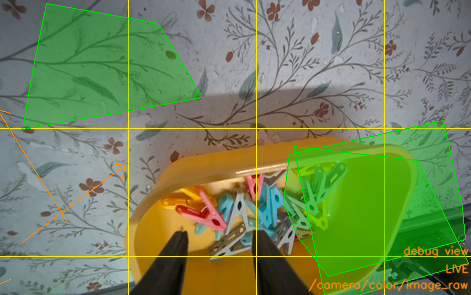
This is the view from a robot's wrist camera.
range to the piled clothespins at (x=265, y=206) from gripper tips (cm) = 10.8
